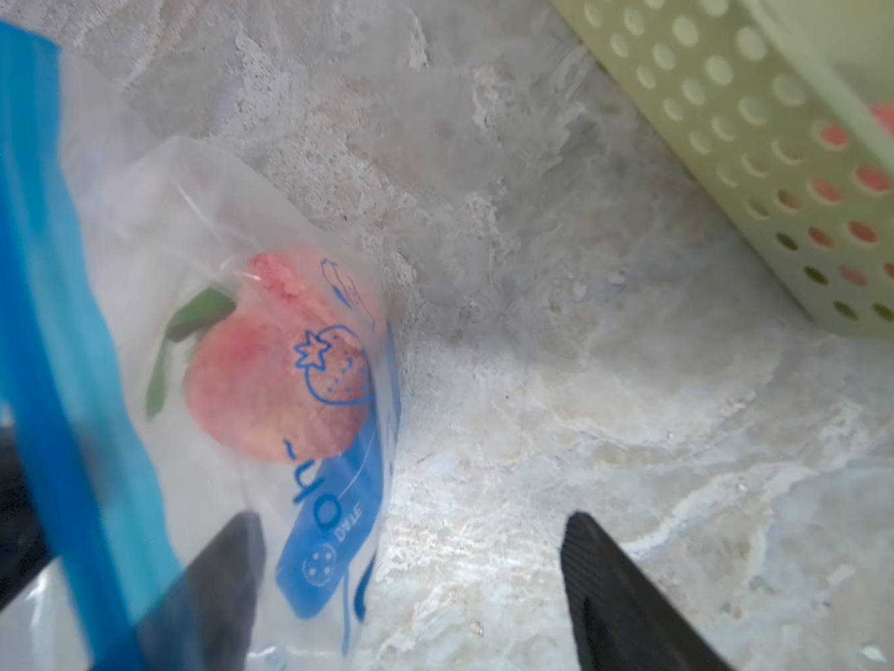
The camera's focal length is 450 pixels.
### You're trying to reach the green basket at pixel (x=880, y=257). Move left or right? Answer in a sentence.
The side of the gripper that the green basket at pixel (x=880, y=257) is on is the right.

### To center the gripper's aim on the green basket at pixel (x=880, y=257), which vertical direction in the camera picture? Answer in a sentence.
From the wrist cam's viewpoint, getting the tool on the green basket at pixel (x=880, y=257) means going up.

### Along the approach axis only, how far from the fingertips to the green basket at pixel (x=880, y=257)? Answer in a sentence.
Measured along the approach axis, the fingertips are short of the green basket at pixel (x=880, y=257) by 2.2 inches.

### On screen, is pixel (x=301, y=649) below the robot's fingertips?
Yes.

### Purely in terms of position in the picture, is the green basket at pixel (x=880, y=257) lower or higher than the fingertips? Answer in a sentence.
In the picture, the green basket at pixel (x=880, y=257) appears higher than the fingertips.

